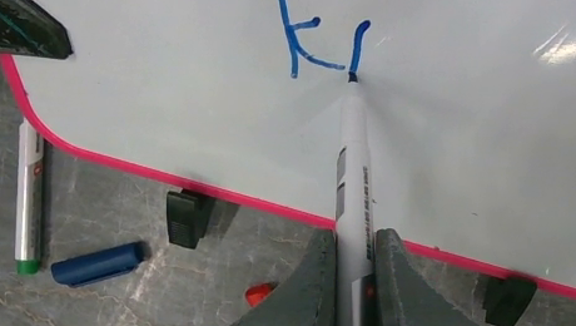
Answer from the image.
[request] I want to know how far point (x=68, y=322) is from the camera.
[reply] about 286 mm
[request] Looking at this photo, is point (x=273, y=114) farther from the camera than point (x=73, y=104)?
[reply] no
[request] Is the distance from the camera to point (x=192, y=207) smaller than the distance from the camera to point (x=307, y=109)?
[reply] no
